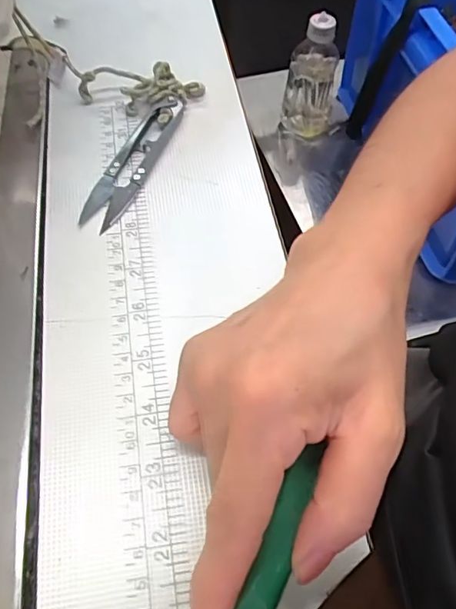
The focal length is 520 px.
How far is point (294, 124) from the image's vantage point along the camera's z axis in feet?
2.296

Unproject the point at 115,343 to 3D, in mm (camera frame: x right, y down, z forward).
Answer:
(-51, 18, 236)

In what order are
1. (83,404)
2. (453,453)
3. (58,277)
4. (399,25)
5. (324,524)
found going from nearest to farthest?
(324,524), (83,404), (58,277), (453,453), (399,25)

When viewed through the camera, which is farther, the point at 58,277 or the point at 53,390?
the point at 58,277

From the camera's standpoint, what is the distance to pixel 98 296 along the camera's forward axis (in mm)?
251

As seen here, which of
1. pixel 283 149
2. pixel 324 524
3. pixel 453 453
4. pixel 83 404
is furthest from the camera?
pixel 283 149

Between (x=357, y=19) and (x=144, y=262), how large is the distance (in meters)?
0.563

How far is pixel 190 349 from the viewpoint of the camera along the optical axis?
0.197 m

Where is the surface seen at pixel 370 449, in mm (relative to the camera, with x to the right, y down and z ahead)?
(43, 44, 160)

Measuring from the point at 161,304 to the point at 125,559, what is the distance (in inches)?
4.33

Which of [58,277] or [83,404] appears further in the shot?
[58,277]

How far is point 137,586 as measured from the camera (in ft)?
0.604

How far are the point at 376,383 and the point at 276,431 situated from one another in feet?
0.125

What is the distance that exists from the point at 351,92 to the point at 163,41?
406 millimetres

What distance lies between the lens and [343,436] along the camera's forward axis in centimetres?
16.2

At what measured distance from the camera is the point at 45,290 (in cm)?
25.0

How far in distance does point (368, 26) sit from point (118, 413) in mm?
599

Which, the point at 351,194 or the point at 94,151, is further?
the point at 94,151

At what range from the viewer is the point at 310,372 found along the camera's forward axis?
15.5 centimetres

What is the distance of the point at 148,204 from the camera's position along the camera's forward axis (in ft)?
0.919

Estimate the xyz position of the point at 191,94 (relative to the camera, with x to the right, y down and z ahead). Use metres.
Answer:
(-0.023, -0.131, 0.326)

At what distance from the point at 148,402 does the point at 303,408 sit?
90 millimetres

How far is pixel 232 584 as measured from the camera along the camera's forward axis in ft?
0.505
